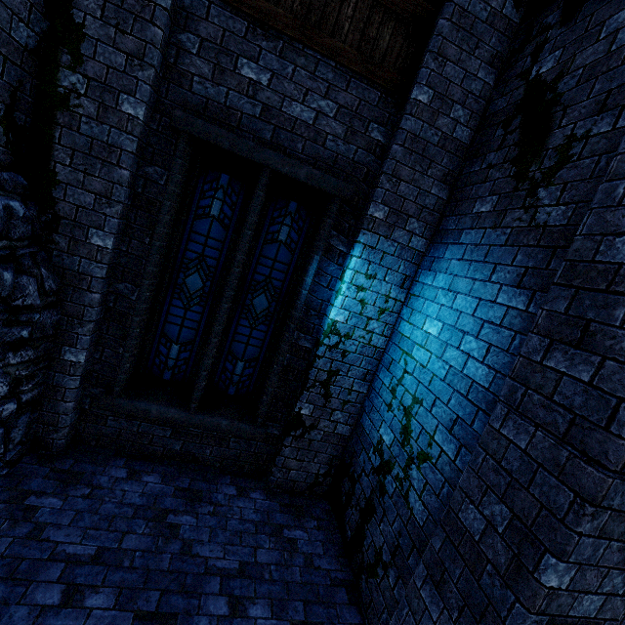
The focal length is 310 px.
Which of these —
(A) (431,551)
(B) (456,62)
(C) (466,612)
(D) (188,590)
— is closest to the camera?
(C) (466,612)

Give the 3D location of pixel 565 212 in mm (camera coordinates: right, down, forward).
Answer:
(2152, -850, 2654)

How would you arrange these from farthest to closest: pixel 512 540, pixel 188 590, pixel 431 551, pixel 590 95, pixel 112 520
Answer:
pixel 112 520 → pixel 188 590 → pixel 590 95 → pixel 431 551 → pixel 512 540

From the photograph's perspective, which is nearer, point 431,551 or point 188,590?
point 431,551

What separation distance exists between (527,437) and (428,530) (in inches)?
63.5

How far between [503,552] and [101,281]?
15.1 feet

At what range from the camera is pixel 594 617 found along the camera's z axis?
75.8 inches

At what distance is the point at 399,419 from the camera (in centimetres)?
397

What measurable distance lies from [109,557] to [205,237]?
3818 millimetres

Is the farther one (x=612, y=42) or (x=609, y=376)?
(x=612, y=42)

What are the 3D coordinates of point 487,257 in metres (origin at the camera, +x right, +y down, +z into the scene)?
(1.89, -0.59, 3.36)

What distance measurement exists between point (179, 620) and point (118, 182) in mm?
4491

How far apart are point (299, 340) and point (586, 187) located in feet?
11.6

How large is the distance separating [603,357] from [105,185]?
15.4ft

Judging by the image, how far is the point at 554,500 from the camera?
1840mm

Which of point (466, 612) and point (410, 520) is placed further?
point (410, 520)

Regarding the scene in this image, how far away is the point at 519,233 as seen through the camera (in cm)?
306

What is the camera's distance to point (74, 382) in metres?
3.97

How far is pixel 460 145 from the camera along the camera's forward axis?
13.6 feet

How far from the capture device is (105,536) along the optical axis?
11.1 feet

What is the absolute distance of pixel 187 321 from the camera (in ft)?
15.3

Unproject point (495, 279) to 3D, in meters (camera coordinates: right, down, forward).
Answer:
(1.86, -0.33, 3.17)

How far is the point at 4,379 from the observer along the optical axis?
3.32 metres
